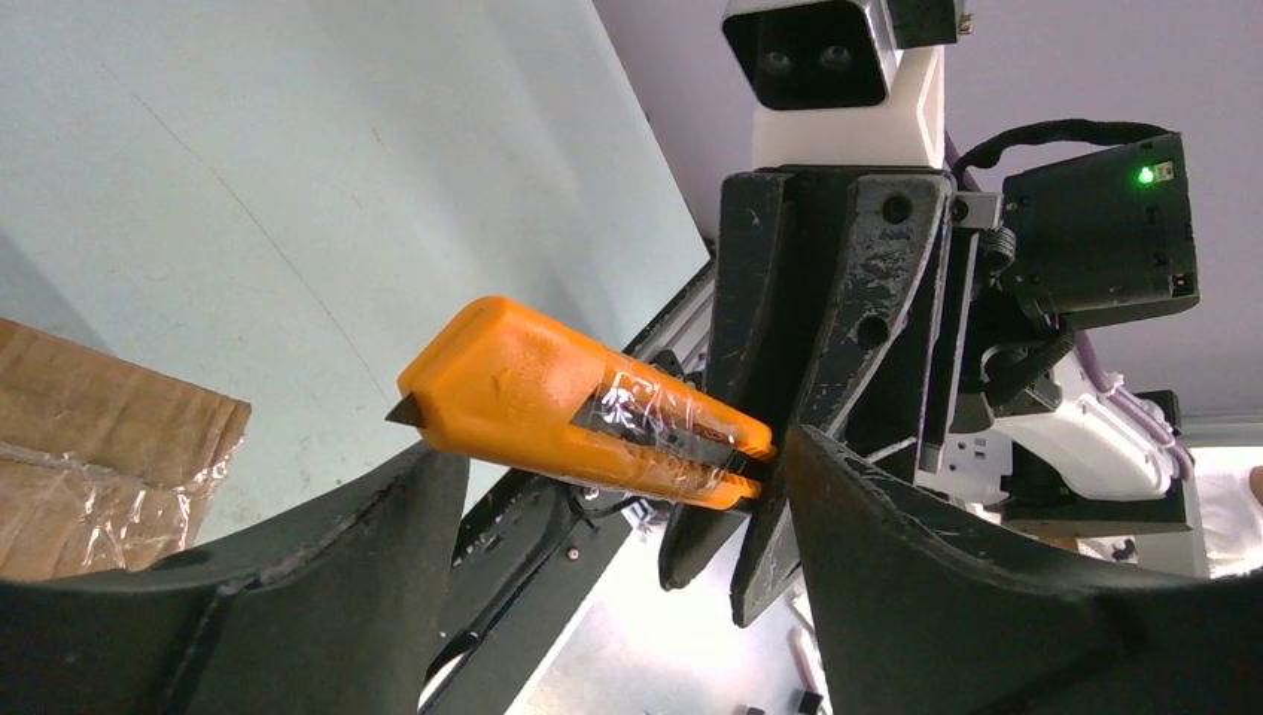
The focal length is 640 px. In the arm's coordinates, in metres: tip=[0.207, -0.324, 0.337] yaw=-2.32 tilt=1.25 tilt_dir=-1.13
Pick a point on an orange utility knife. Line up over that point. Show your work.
Orange utility knife: pixel (532, 401)
Where the gripper would land: (625, 435)
Gap right in the image ~ -0.052 m
Gap up in the image ~ 0.000 m
Image right, in the arm's axes = (cos(yaw), sin(yaw)) = (cos(-2.32), sin(-2.32)) = (-0.681, -0.732)
Image up, in the arm's axes = (-sin(yaw), cos(yaw)) = (0.732, -0.681)
Move = gap right * image right + gap up * image up = -0.052 * (-0.681, -0.732) + 0.000 * (0.732, -0.681) = (0.035, 0.038) m
Goal = tip + move = (0.207, -0.324) + (0.035, 0.038) = (0.242, -0.286) m
Length of the move = sqrt(0.035**2 + 0.038**2) = 0.052 m
Already lined up (within 0.02 m)? 0.052 >= 0.02, so no
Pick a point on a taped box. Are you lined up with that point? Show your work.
Taped box: pixel (119, 438)
Where the gripper would land: (625, 435)
Gap right in the image ~ -0.071 m
Gap up in the image ~ 0.003 m
Image right, in the arm's axes = (cos(yaw), sin(yaw)) = (cos(-2.32), sin(-2.32)) = (-0.681, -0.732)
Image up, in the arm's axes = (-sin(yaw), cos(yaw)) = (0.732, -0.681)
Move = gap right * image right + gap up * image up = -0.071 * (-0.681, -0.732) + 0.003 * (0.732, -0.681) = (0.051, 0.050) m
Goal = tip + move = (0.207, -0.324) + (0.051, 0.050) = (0.258, -0.274) m
Length of the move = sqrt(0.051**2 + 0.050**2) = 0.071 m
Lined up (within 0.02 m)? 0.071 >= 0.02, so no
